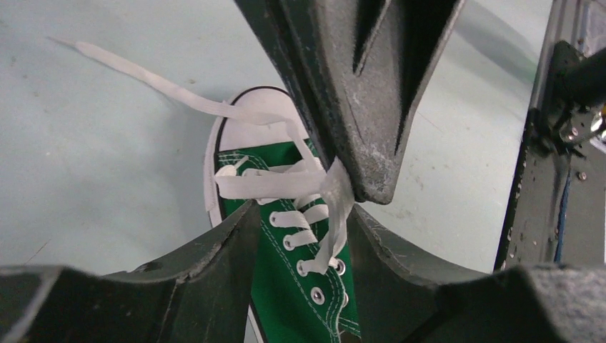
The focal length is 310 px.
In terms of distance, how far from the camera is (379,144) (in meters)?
0.08

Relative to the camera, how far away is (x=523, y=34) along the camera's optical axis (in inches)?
17.98

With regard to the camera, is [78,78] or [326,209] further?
[78,78]

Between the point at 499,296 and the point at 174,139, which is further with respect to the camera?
the point at 174,139

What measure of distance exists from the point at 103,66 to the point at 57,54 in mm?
31

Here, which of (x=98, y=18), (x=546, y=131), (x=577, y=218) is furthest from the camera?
(x=546, y=131)

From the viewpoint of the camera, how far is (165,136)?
233mm

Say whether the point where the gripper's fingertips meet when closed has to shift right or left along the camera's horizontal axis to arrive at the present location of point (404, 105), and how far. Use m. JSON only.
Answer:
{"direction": "right", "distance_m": 0.031}

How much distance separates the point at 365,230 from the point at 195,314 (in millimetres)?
61

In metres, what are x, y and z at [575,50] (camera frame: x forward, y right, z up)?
(0.466, 0.413, 0.186)

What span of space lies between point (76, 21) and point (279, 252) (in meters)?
0.24

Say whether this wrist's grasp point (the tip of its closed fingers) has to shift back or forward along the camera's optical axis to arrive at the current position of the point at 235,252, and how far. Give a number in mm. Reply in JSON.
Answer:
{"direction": "back", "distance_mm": 50}

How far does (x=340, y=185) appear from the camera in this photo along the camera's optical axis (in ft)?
0.28

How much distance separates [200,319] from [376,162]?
0.185ft

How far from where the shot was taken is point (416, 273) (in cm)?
6.7

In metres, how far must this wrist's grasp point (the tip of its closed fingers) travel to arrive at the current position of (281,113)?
0.09

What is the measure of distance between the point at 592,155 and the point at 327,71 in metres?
0.48

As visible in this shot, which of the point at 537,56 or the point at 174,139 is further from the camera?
the point at 537,56

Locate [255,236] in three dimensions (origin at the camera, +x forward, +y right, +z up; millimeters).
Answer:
(137, -22, -29)

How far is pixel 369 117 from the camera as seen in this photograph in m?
0.08

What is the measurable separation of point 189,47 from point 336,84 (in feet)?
0.78

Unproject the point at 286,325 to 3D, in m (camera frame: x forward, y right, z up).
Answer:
(0.180, -0.011, -0.090)

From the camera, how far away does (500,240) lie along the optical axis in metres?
0.30

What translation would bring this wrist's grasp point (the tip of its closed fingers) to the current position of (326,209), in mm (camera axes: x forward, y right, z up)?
(38, 15, -5)

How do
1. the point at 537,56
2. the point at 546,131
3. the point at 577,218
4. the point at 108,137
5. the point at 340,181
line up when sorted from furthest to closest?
the point at 537,56
the point at 546,131
the point at 577,218
the point at 108,137
the point at 340,181

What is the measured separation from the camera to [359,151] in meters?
0.08

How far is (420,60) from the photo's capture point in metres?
0.09
